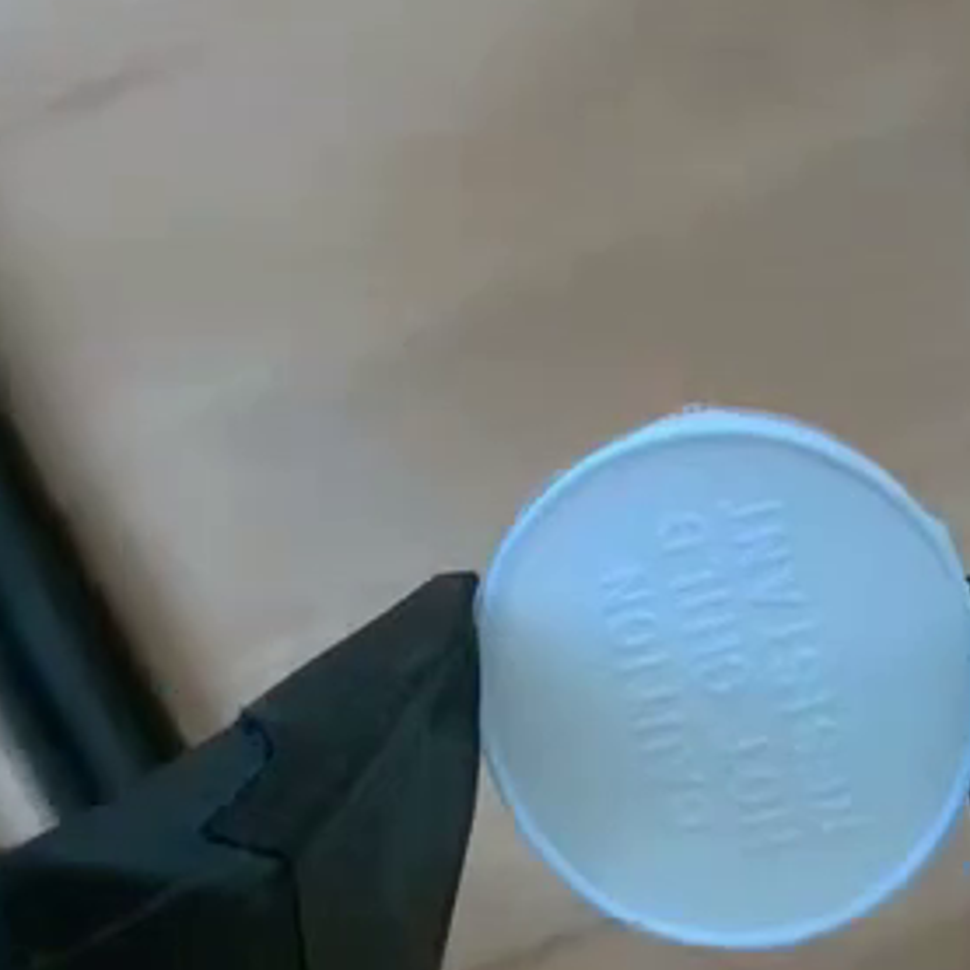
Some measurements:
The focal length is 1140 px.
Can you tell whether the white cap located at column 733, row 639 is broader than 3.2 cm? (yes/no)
yes
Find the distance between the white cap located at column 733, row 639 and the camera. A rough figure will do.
10 cm
